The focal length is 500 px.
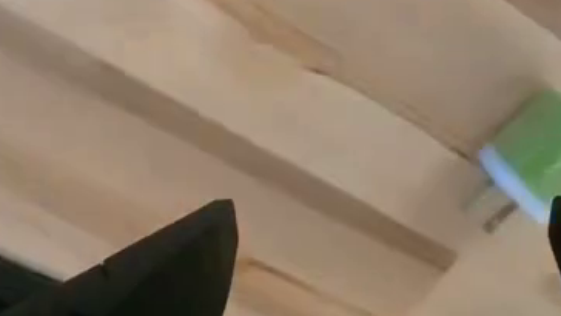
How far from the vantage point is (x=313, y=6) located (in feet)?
0.530

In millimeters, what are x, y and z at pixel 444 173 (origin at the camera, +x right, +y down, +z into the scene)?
(63, 6, 184)

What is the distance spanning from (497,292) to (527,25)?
0.381 feet

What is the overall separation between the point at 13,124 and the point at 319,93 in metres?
0.112

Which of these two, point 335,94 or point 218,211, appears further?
point 335,94

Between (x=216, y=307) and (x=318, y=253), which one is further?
(x=318, y=253)

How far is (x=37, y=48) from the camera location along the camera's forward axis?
180 mm

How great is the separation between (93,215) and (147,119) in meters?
0.049

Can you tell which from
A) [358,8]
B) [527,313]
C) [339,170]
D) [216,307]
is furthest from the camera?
[527,313]

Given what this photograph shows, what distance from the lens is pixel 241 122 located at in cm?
18.4

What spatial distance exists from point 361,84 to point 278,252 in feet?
0.261

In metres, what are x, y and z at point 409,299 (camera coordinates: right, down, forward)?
(0.056, 0.062, 0.214)

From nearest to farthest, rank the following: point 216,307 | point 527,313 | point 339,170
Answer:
point 216,307 → point 339,170 → point 527,313

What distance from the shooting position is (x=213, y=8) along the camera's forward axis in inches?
6.53

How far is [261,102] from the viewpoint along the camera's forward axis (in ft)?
0.589

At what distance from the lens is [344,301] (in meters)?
0.218

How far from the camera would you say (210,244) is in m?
0.093

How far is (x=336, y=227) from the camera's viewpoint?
20.0cm

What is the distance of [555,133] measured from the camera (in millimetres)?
155

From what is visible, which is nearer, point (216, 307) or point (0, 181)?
point (216, 307)

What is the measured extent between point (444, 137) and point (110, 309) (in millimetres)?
140

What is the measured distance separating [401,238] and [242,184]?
0.220 feet

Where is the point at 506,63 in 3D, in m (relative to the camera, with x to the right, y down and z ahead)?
(0.078, -0.033, 0.162)
